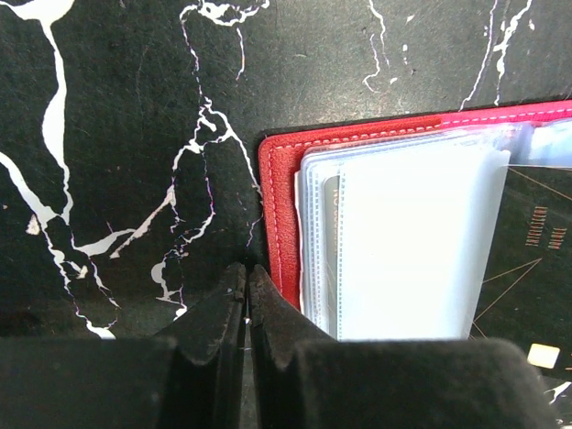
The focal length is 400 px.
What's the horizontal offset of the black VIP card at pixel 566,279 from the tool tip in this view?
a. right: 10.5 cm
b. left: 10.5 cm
a
